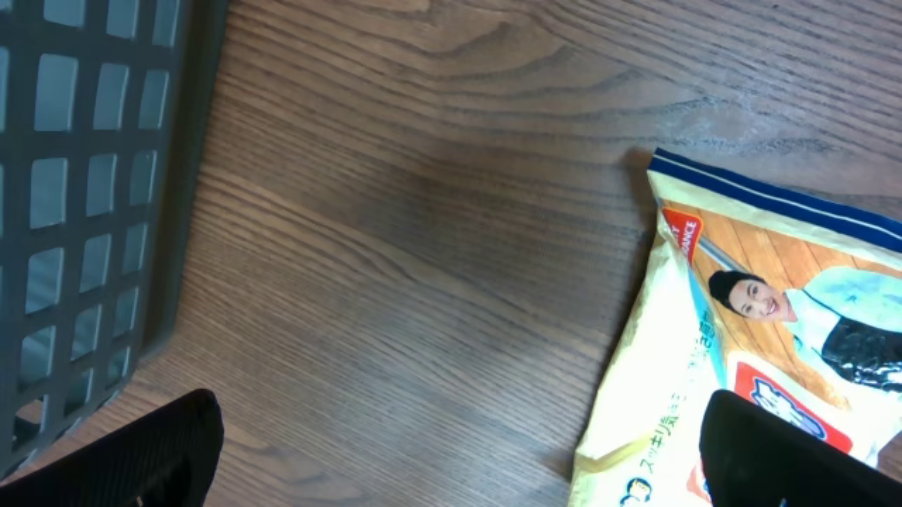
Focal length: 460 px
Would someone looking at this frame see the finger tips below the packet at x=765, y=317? yes
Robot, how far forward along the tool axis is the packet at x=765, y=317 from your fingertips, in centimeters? approx. 10.7 cm
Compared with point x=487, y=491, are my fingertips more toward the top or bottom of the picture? top
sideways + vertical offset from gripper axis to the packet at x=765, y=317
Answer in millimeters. right 147 mm and down 47 mm
